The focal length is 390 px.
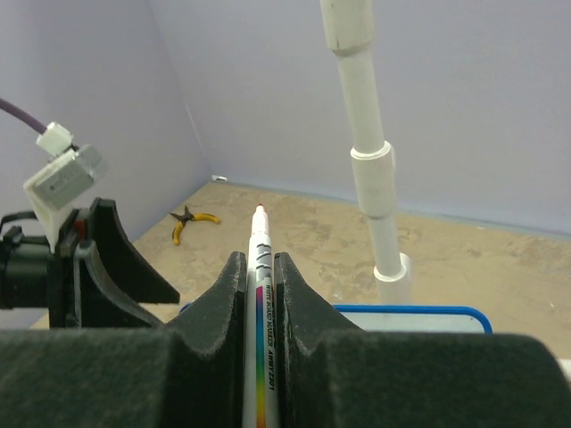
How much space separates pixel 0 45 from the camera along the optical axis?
2.164 feet

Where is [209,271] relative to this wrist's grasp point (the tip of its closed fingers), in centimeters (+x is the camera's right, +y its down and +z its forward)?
(-14.4, 8.7, 61.9)

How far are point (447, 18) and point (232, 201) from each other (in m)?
0.594

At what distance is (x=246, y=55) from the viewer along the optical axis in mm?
808

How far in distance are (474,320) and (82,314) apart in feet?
1.009

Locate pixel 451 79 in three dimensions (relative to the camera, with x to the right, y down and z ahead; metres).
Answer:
(0.259, -0.210, 0.619)

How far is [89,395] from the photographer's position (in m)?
0.030

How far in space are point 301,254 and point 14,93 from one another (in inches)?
24.13

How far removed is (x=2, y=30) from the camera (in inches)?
25.92

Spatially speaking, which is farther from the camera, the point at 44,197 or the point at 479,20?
the point at 479,20

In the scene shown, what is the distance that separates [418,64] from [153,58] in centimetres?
61.1

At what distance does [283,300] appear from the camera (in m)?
0.098

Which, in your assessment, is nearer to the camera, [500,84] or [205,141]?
[500,84]

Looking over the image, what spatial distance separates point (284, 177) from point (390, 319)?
65.2cm

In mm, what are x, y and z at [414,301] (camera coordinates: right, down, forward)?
(196, 134, 599)

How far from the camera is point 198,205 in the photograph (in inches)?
39.03

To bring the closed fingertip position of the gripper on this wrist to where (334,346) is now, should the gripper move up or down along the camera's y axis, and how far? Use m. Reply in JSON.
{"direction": "up", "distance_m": 0.017}

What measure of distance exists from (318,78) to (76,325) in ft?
2.044

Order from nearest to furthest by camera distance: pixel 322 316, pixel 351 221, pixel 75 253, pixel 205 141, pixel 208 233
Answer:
pixel 322 316 → pixel 75 253 → pixel 351 221 → pixel 208 233 → pixel 205 141

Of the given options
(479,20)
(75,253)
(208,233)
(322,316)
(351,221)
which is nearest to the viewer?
(322,316)

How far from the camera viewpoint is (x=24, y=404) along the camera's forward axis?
0.029 metres

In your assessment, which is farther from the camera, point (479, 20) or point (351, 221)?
point (351, 221)

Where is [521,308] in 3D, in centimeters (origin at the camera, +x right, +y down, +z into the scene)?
(32.9, 13.2, 55.1)

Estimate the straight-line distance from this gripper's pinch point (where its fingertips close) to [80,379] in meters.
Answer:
0.118

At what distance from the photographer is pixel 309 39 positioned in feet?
2.332

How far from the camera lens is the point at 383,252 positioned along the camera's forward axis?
38.5 cm

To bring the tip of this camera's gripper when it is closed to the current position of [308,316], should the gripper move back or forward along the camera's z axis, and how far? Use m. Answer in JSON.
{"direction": "back", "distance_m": 0.062}
